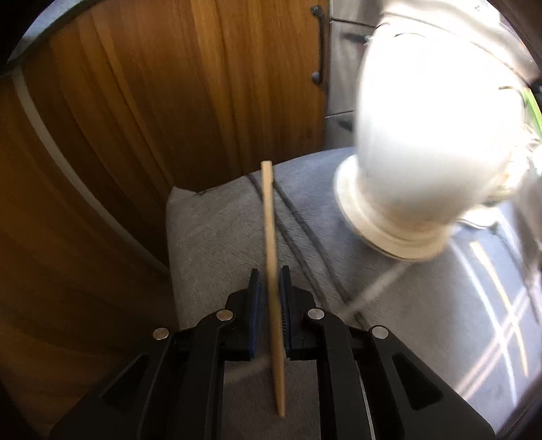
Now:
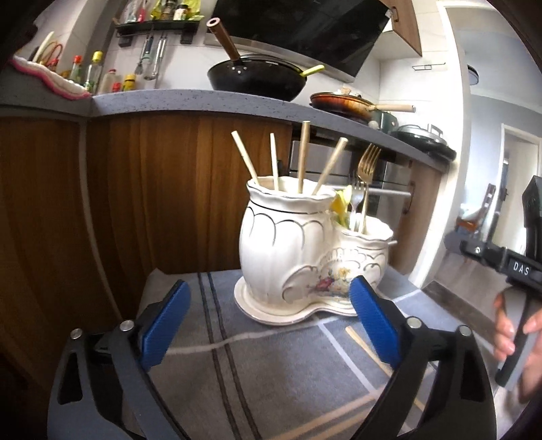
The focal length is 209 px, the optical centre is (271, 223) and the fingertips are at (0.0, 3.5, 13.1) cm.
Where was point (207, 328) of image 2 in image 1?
[312, 287]
